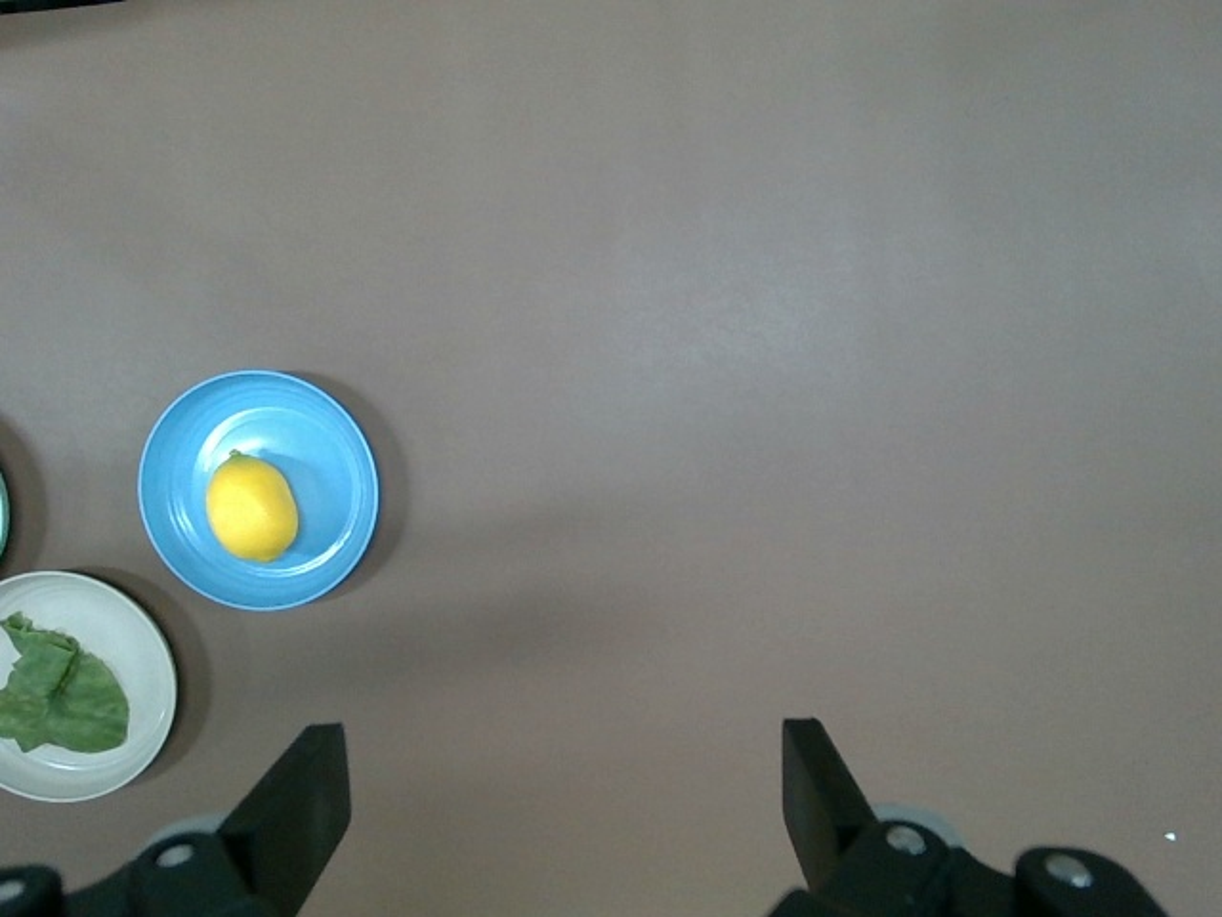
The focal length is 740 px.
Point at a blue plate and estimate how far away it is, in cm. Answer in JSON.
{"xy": [331, 558], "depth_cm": 61.5}
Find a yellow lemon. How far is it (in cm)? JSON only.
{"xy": [252, 507], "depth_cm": 56.6}
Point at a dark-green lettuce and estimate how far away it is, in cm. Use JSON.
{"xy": [56, 692], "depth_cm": 62.7}
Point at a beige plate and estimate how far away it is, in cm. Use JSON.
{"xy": [88, 774], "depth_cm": 63.5}
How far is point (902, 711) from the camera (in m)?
0.635
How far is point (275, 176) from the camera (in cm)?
60.7
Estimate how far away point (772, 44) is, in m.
0.596
